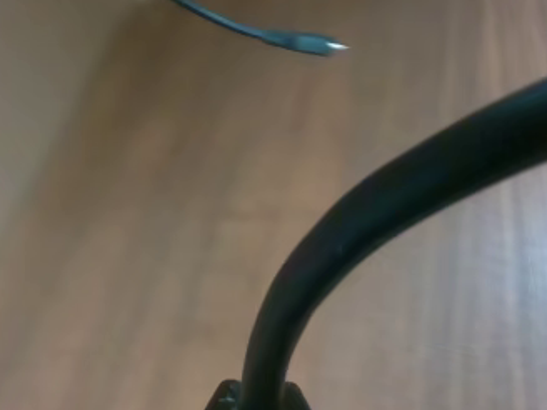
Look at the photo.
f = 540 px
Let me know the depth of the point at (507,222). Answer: around 345 mm
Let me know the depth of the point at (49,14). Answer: around 698 mm
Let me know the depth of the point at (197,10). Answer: around 696 mm
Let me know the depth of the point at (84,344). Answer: around 439 mm
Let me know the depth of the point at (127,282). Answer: around 463 mm
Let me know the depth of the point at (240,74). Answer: around 594 mm
